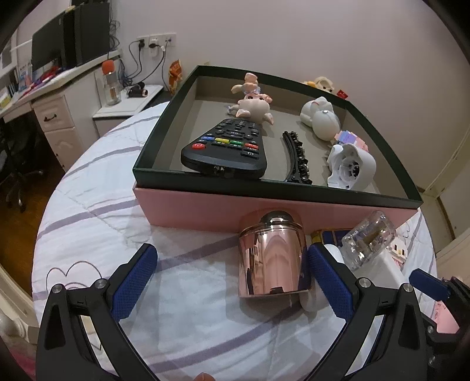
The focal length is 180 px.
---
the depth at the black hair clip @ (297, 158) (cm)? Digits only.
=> 17.9
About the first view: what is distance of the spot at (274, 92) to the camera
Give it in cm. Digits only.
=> 25.7
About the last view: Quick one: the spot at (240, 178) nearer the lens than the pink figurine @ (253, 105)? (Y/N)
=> Y
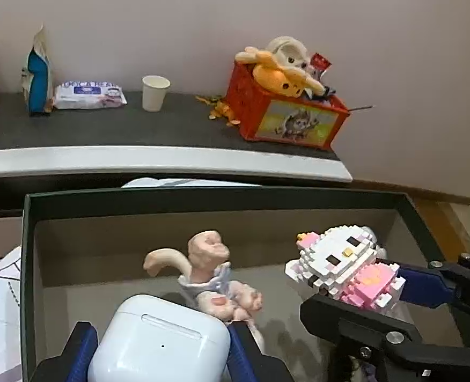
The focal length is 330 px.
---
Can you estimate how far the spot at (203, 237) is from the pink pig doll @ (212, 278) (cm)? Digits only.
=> 1.9
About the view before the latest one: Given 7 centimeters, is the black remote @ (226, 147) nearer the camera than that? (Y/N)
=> N
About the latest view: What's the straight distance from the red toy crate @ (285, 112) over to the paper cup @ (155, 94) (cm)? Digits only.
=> 35.4
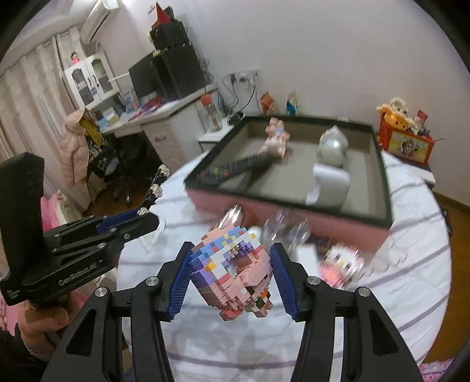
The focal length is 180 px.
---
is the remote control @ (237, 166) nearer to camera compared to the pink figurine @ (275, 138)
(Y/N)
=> Y
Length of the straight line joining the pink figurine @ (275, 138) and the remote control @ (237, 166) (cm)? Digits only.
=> 10.8
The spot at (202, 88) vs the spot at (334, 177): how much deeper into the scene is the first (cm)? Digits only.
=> 88.5
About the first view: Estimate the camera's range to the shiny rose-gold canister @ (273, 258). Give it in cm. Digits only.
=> 9.4
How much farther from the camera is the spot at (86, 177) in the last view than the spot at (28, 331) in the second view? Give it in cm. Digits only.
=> 120.8
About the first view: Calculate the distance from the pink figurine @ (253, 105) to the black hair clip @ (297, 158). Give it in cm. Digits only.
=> 8.3
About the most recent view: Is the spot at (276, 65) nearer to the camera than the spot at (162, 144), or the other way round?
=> spot at (276, 65)
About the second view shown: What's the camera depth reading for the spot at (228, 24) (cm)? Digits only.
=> 91.7
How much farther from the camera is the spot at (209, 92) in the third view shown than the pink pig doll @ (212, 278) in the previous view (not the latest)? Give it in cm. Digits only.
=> 99.9
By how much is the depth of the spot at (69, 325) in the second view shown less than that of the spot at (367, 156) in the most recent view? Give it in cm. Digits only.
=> 12.2
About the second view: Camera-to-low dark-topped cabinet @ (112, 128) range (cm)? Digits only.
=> 77.8
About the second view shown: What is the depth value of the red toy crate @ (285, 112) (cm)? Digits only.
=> 90.9
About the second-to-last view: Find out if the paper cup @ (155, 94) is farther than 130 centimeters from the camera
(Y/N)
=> N
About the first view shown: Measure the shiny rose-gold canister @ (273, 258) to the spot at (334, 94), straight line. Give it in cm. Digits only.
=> 126.1
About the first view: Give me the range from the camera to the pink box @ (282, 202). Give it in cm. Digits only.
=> 10.4
